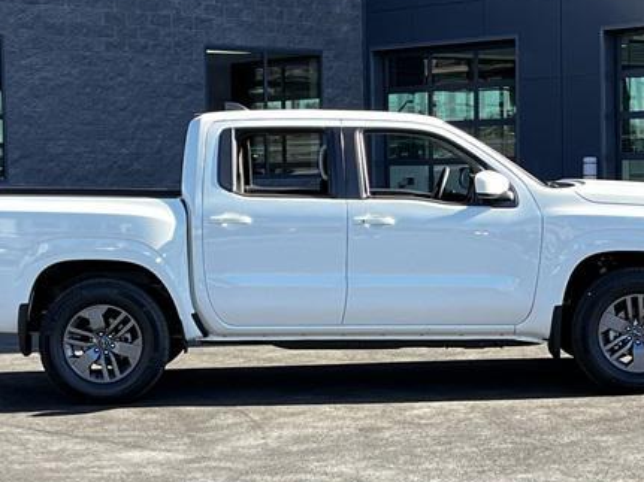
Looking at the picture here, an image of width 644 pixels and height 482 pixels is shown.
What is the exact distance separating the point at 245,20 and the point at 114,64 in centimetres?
275

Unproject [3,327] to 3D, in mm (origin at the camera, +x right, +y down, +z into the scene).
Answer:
(-2062, 562, 9497)

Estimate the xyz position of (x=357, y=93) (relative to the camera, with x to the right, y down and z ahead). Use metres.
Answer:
(0.63, -2.60, 25.69)

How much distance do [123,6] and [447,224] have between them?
45.5 ft

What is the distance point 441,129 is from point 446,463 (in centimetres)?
311

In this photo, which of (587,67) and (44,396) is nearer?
(44,396)

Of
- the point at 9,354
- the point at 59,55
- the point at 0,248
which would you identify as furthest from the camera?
the point at 59,55

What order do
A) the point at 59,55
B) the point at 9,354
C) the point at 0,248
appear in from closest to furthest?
the point at 0,248 < the point at 9,354 < the point at 59,55

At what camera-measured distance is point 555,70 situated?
75.9 feet

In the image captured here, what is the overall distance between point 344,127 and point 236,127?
73 centimetres

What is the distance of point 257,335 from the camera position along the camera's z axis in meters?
9.62

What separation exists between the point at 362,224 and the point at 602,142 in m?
13.8

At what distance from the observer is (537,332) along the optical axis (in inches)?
378

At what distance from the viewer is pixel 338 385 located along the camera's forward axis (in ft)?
33.6

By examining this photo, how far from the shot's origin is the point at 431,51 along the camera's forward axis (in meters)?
25.2

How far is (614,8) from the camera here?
2232 centimetres

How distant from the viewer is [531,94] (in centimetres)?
2352

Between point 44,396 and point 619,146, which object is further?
point 619,146

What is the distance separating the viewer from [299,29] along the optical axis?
2480cm

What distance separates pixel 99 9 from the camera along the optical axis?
870 inches

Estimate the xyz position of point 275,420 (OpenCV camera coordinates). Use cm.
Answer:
(-28, 109, 890)

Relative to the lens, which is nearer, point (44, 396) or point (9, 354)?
point (44, 396)

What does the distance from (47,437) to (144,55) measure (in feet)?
48.4
